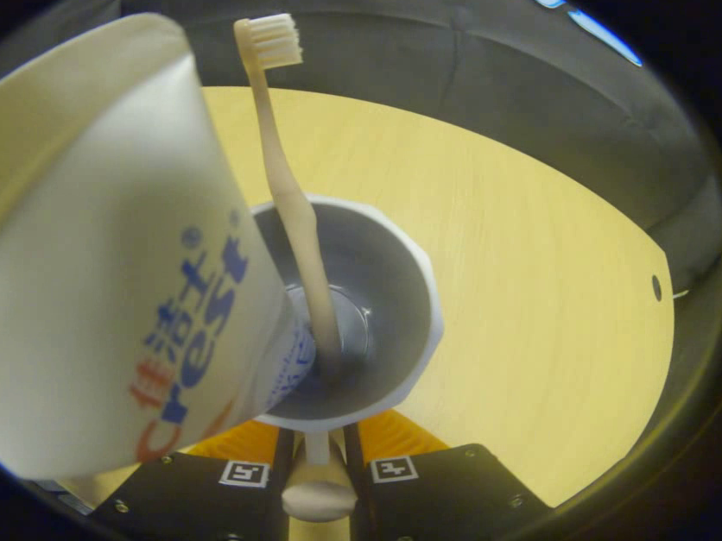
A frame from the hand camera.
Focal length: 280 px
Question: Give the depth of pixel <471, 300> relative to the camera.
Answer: 224 mm.

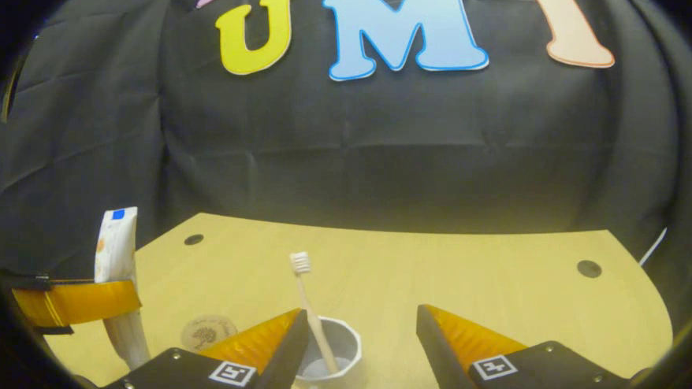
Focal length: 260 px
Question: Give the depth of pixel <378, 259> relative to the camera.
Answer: 431 mm.

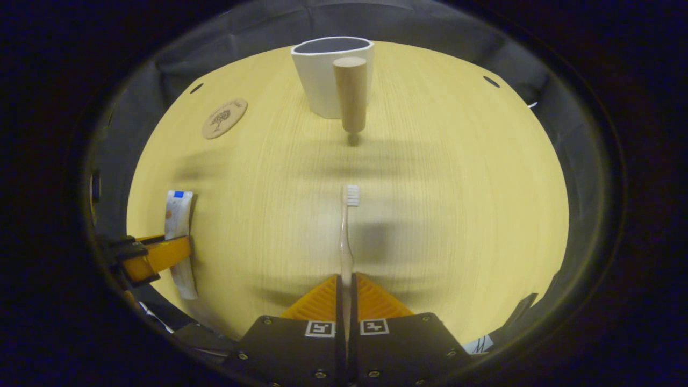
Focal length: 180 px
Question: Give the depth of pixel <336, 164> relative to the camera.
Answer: 167 mm.

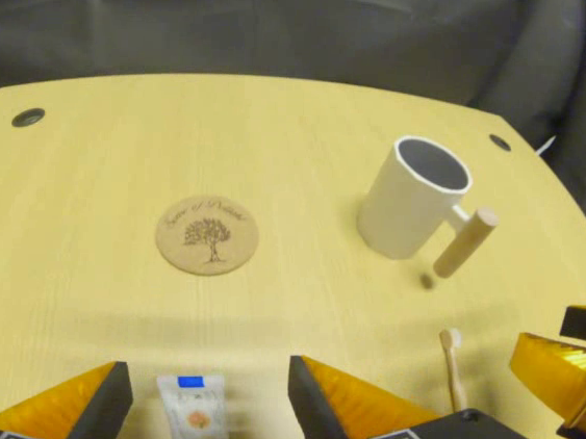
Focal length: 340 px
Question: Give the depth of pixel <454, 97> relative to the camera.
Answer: 795 mm.

